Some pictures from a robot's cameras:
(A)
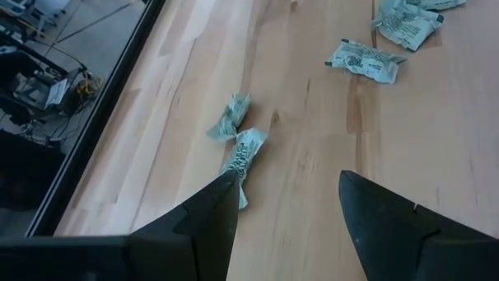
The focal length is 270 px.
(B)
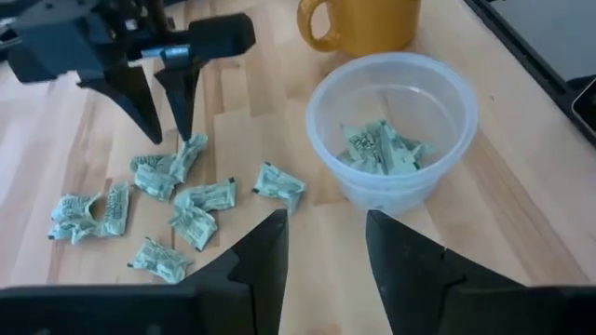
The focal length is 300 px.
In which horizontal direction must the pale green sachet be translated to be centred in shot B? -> right
